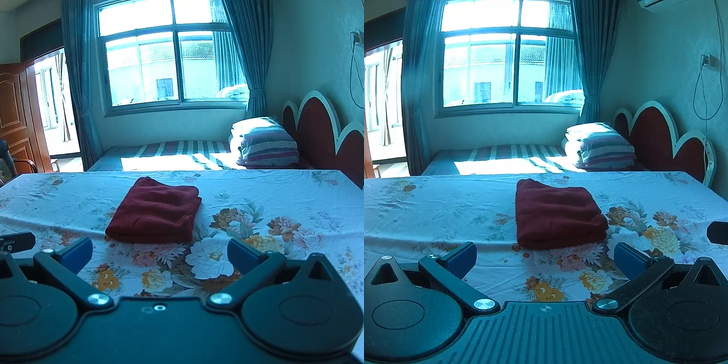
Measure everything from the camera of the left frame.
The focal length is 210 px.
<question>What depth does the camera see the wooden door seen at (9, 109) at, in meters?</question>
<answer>1.843 meters</answer>
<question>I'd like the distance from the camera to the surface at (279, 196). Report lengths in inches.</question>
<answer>26.5 inches</answer>
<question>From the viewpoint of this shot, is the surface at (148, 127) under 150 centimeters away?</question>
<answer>no</answer>
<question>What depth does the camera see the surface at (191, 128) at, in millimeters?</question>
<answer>2281 millimeters</answer>
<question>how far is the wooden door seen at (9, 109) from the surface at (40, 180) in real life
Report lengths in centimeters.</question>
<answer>194.4 centimeters</answer>
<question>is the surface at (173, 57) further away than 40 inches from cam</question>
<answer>yes</answer>
